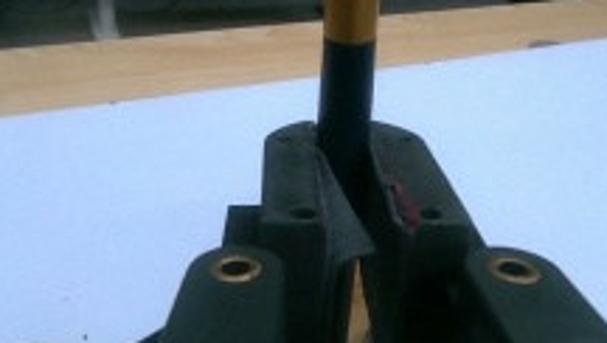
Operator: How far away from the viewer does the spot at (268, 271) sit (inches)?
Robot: Roughly 2.8 in.
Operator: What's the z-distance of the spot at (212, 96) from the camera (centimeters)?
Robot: Approximately 32.6 cm.
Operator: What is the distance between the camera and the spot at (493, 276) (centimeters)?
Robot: Around 7.2 cm.
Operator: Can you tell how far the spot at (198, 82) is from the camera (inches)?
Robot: Its depth is about 14.5 in.
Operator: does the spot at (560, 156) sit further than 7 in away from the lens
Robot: yes
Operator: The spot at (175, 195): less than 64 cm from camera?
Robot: yes
